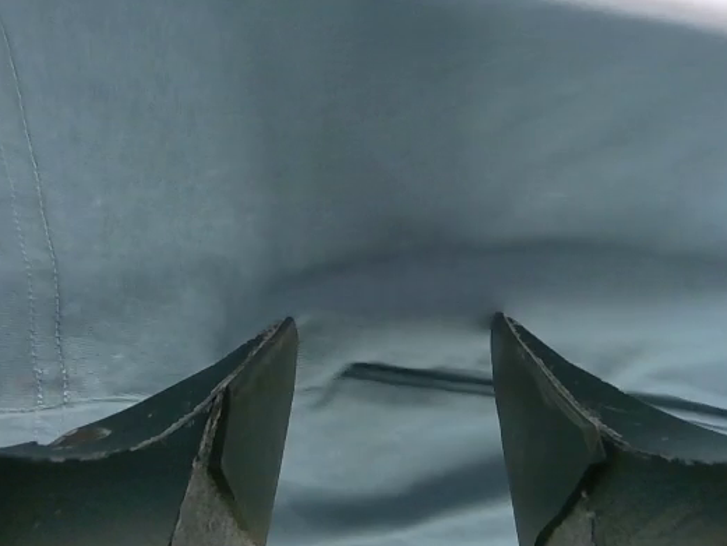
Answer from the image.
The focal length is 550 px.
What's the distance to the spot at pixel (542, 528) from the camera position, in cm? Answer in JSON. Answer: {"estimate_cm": 9.6}
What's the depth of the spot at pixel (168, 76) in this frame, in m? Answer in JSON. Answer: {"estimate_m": 0.131}
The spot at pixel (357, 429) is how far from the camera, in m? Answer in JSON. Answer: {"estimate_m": 0.184}
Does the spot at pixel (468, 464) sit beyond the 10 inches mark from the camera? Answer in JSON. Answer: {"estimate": false}
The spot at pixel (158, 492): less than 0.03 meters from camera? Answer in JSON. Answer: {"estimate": false}
